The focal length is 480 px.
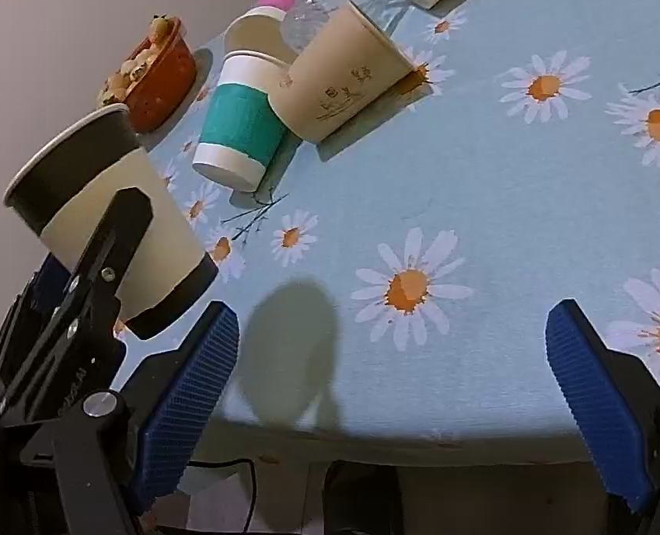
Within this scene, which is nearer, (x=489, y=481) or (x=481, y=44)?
(x=481, y=44)

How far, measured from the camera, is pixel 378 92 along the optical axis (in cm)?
29.8

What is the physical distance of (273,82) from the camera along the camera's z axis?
331mm

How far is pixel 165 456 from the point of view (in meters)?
0.083

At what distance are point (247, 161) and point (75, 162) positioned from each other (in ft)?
0.574

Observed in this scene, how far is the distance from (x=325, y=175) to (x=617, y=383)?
0.859 feet

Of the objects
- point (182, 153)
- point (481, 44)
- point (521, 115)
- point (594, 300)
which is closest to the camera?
point (594, 300)

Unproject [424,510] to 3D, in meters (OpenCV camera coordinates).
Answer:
(0.117, 0.339, 0.588)

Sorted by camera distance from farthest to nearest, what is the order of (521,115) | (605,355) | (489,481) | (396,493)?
(396,493), (489,481), (521,115), (605,355)

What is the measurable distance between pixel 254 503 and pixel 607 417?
34.25 inches

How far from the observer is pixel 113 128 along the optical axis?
18.0 centimetres

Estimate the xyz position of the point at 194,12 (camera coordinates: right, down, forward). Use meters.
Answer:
(-0.377, -0.652, 1.093)

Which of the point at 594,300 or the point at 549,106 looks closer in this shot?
the point at 594,300

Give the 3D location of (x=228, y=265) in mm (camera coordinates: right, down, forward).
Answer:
(-75, 0, 346)

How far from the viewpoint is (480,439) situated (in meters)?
0.186

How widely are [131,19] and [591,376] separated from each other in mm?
1152

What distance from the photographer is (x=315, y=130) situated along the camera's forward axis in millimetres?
311

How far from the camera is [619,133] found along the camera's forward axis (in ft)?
0.622

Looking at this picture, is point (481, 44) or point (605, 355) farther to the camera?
point (481, 44)

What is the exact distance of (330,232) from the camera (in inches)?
11.49

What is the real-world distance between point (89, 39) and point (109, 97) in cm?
48.2

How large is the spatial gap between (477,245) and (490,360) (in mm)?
58

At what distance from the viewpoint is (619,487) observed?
0.228 feet
